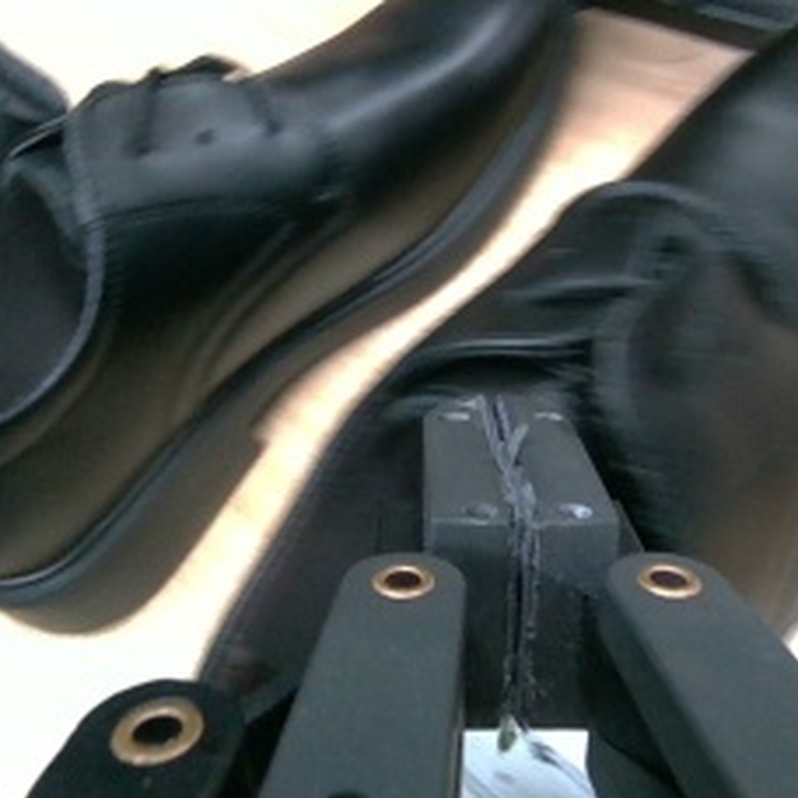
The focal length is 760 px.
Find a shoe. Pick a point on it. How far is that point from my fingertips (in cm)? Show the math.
Where the fingertips would meet: pixel (488, 463), depth ≈ 11.2 cm
Shoe: pixel (211, 225), depth ≈ 19.2 cm
Forward = object depth − fingertip depth = 19.2 − 11.2 = 8.0 cm
Right of the fingertips ≈ -6.4 cm
Down from the fingertips ≈ -5.5 cm
Total distance = √(forward² + right² + down²) = √(8.0² + (-6.4)² + (-5.5)²) = 11.6 cm
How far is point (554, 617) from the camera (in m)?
0.08
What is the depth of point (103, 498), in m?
0.21
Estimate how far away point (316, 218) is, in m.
0.21
